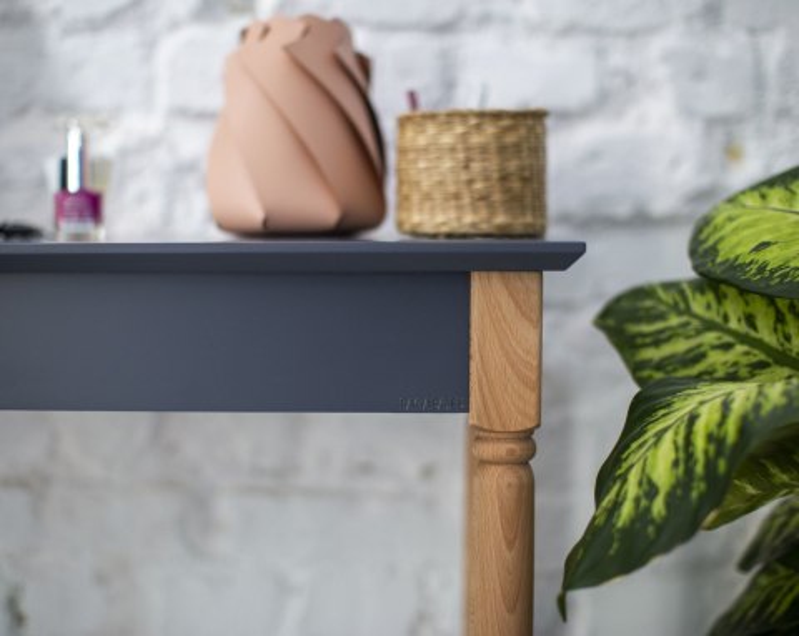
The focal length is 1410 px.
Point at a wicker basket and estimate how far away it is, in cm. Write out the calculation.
Position in the image: (471, 173)
Opposite edges: (397, 177), (545, 170)
Span in pixels = √((545 − 397)² + (177 − 170)²) = 148 px
Physical span ≈ 9.1 cm
Distance = focal length × physical span ÷ span in pixels = 1410 × 9.1 ÷ 148 = 86.7 cm
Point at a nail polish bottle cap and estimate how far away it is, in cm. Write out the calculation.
Position in the image: (75, 159)
Opposite edges: (75, 122), (77, 190)
Span in pixels = √((77 − 75)² + (190 − 122)²) = 68 px
Physical span ≈ 4.4 cm
Distance = focal length × physical span ÷ span in pixels = 1410 × 4.4 ÷ 68 = 91.2 cm
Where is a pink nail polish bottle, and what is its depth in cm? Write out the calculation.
Position in the image: (77, 195)
Opposite edges: (75, 122), (80, 240)
Span in pixels = √((80 − 75)² + (240 − 122)²) = 118 px
Physical span ≈ 7.6 cm
Distance = focal length × physical span ÷ span in pixels = 1410 × 7.6 ÷ 118 = 90.8 cm
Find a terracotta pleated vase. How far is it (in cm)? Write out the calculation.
Position in the image: (297, 134)
Opposite edges: (295, 233), (297, 19)
Span in pixels = √((297 − 295)² + (233 − 19)²) = 214 px
Physical span ≈ 13.5 cm
Distance = focal length × physical span ÷ span in pixels = 1410 × 13.5 ÷ 214 = 88.9 cm
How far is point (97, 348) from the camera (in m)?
0.790
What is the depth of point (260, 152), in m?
0.882
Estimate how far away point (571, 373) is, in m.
1.054
